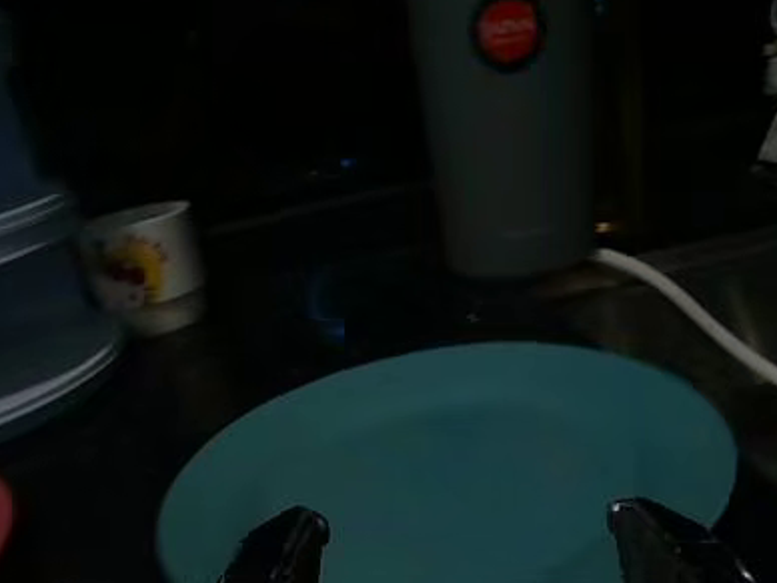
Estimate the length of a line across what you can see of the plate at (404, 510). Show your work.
Physical size ≈ 19.9 cm
Endpoints: (162, 554), (733, 451)
Size in pixels = √((733 − 162)² + (554 − 451)²) = 580 px
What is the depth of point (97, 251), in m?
0.545
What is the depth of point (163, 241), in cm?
55.2
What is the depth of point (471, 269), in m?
0.569
